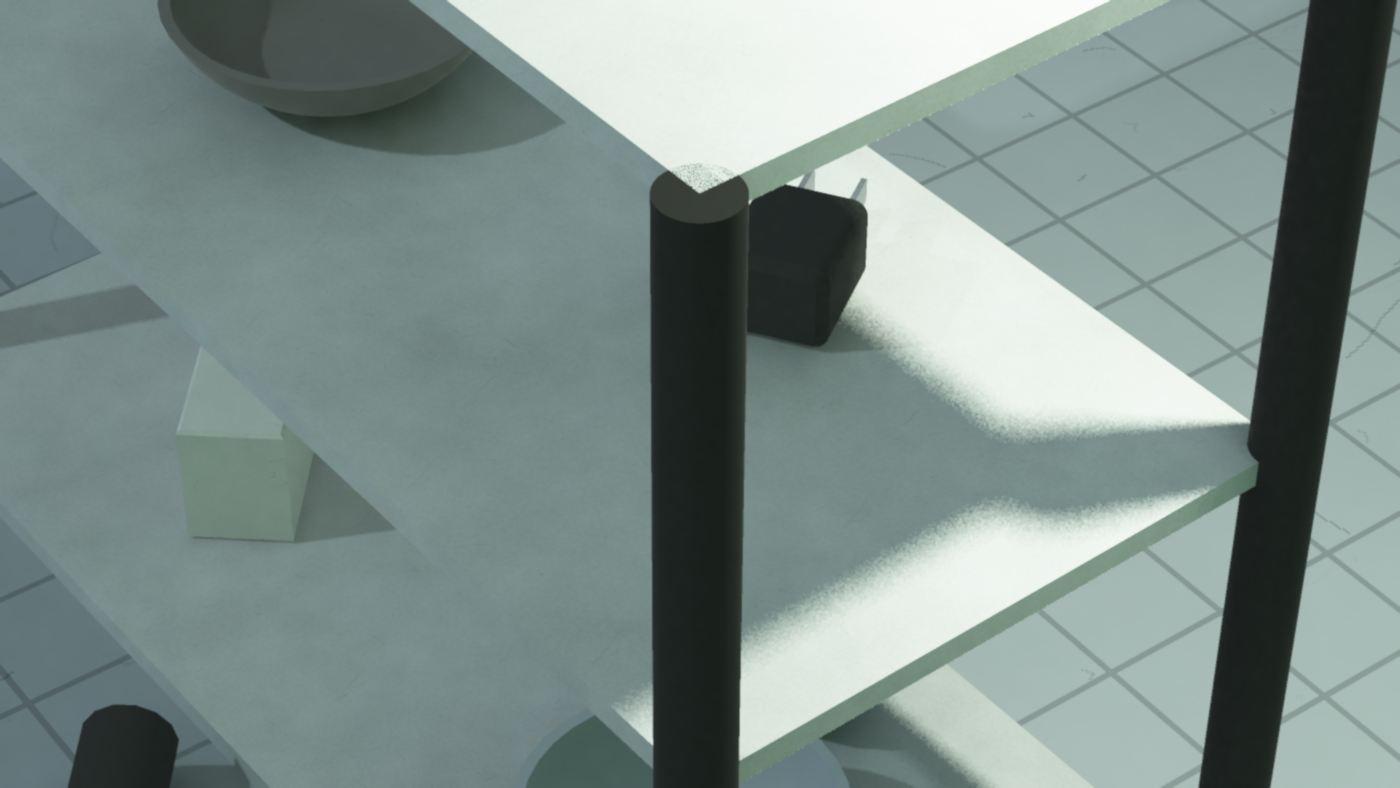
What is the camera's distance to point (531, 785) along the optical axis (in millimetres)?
832

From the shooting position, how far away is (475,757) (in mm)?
879

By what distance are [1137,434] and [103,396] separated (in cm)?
35.2

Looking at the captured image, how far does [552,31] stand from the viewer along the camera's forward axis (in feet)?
2.03

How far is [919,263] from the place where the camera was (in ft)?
2.63

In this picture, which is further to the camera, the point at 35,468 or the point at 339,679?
the point at 35,468

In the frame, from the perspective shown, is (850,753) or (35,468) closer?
(850,753)

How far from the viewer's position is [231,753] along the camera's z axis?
0.88m

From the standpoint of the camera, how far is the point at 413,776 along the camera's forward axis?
0.87 m

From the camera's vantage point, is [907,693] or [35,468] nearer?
[907,693]

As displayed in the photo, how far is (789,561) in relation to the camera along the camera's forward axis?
724 mm

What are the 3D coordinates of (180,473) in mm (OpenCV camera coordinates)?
(-144, 22, 962)

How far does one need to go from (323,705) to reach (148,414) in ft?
0.42

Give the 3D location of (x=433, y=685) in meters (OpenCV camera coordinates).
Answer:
(-0.069, 0.076, 0.899)

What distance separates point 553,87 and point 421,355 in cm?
17.8

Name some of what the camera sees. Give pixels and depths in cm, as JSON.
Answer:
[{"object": "bowl", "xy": [314, 51], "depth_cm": 85.9}]

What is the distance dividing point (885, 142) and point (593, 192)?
0.29 meters

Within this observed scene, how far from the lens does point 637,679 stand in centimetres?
69.7
